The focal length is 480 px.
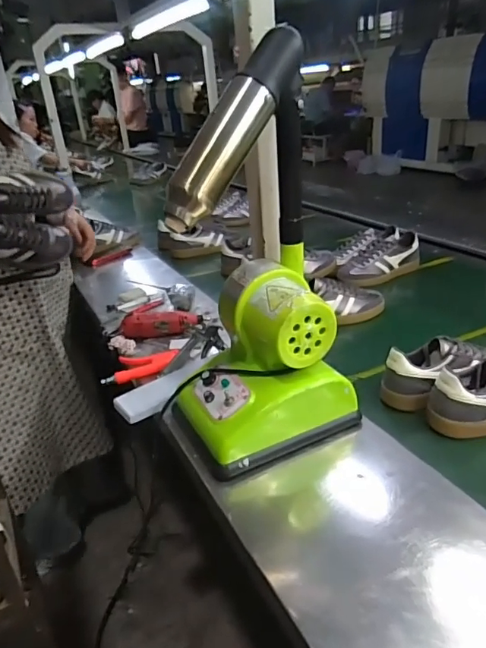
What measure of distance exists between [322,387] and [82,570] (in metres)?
1.063

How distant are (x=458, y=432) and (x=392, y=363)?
13.7cm

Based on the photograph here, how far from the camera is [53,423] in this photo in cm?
117.4

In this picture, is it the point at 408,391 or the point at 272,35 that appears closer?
the point at 272,35

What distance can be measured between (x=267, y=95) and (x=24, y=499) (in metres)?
1.021

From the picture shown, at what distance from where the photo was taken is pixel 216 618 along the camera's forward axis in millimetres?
1177

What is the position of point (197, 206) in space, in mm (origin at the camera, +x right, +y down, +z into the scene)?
(-52, -136, 552)

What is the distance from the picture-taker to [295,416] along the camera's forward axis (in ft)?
2.140

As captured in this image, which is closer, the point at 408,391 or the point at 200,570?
the point at 408,391

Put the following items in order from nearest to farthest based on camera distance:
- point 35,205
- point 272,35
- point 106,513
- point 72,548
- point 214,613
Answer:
point 272,35 < point 35,205 < point 214,613 < point 72,548 < point 106,513

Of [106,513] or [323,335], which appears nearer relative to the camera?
[323,335]

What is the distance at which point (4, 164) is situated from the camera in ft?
3.501

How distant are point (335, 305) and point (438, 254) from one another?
544mm

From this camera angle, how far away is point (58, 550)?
4.179ft

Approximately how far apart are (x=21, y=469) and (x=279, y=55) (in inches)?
39.79

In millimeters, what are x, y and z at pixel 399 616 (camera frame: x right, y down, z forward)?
(152, 285, 464)

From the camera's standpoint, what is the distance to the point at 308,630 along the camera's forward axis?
17.55 inches

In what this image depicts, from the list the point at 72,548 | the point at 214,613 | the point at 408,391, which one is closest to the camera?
the point at 408,391

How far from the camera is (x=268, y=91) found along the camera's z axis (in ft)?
1.832

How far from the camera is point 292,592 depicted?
48.3 cm

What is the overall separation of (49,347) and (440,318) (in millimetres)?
1117

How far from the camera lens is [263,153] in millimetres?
680

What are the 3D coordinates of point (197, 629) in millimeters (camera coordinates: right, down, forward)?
(-111, 752, 1173)
